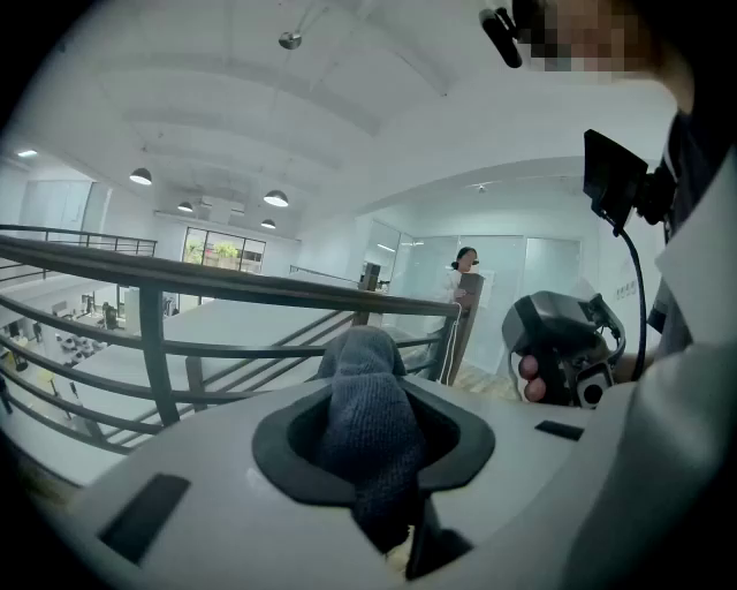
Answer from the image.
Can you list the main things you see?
Railings, hanging lamps, two people, knitted fabric, a handheld device
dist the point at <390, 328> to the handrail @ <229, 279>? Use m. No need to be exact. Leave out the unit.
4.1
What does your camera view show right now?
It shows a bright white indoor space seen from an upper level with a dark railing, with a dark knitted item held close to the camera, a person holding a black device on the right and another person further back.
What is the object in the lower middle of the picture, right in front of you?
It is a dark blue-grey piece of knitted fabric.
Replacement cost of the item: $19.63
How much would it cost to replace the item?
$19.63
